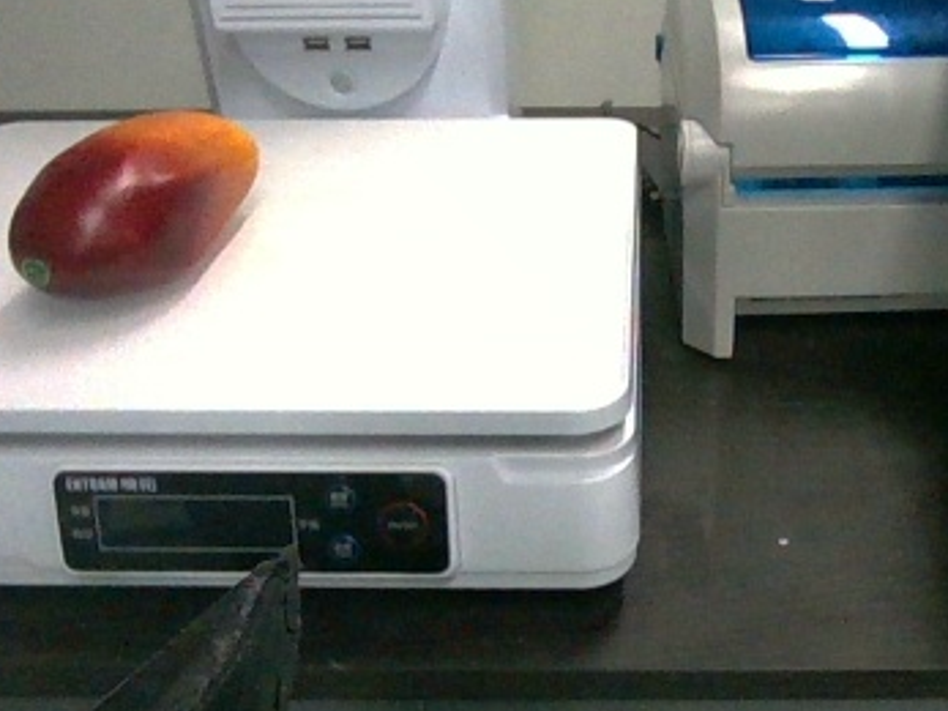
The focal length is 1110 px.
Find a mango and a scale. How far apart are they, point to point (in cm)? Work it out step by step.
Mango: at (132, 206), depth: about 39.1 cm
Scale: at (435, 447), depth: about 36.3 cm
Gap in the image plane: about 14.0 cm
Depth gap = 39.1 - 36.3 = 2.8 cm
Distance = sqrt(gap in the image plane^2 + depth gap^2) = sqrt(14.0^2 + 2.8^2) = 14.3 cm
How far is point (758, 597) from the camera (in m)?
0.397
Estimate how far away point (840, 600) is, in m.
0.395
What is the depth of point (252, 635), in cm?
9.0
